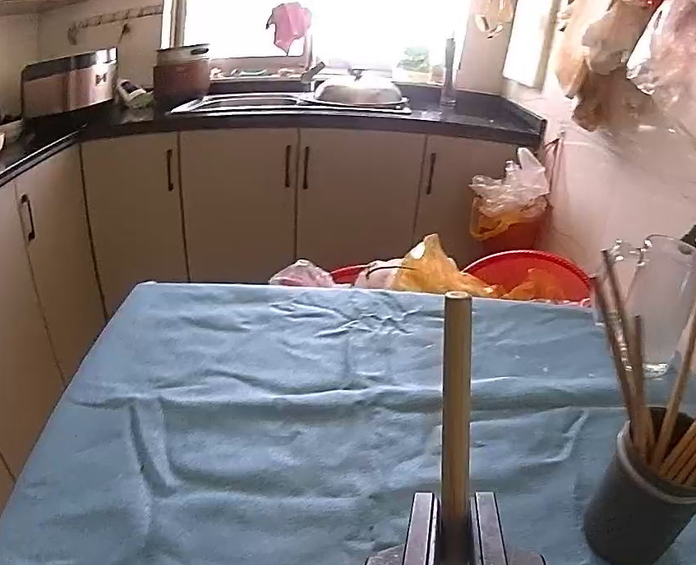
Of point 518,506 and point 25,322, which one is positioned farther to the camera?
point 25,322

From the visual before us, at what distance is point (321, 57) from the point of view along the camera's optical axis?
1878 millimetres

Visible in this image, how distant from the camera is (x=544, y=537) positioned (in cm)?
31.6

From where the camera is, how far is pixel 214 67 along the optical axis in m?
1.93

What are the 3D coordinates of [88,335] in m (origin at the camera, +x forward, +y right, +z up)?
(1.584, -0.908, -0.138)

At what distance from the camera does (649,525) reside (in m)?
0.26

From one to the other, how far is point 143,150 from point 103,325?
2.150ft

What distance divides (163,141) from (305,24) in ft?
2.10

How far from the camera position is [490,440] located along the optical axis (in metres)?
0.41

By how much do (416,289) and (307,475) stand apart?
57.9 cm

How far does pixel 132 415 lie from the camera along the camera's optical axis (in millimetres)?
417

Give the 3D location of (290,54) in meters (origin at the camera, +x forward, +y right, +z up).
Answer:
(1.866, -0.262, 0.908)

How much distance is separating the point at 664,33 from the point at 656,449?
2.010 feet

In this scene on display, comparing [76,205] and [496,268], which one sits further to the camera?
[76,205]

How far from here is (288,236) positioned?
62.35 inches

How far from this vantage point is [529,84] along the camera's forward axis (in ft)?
4.79

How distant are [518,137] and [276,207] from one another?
0.75 metres

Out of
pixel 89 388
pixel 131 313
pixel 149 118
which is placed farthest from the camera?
pixel 149 118

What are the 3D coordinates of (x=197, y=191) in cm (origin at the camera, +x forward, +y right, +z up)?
(151.6, -47.2, 29.1)

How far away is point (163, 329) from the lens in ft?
1.77

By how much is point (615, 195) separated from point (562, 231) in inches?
10.89

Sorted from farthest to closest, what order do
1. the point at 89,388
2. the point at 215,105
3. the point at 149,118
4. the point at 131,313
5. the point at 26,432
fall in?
the point at 215,105
the point at 149,118
the point at 26,432
the point at 131,313
the point at 89,388

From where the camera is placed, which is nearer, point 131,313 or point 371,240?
point 131,313
